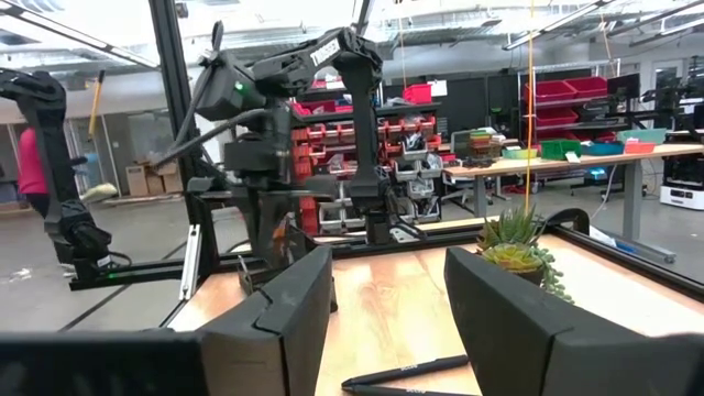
**If the image were flipped top to bottom before planning, on which side, right or left, would the potted plant seen at (509, 249) appear?**
right

**Rotating the picture 90 degrees counterclockwise, which would sit farther right, the black pen seen at (446, 363) or the potted plant seen at (509, 249)?**
the black pen

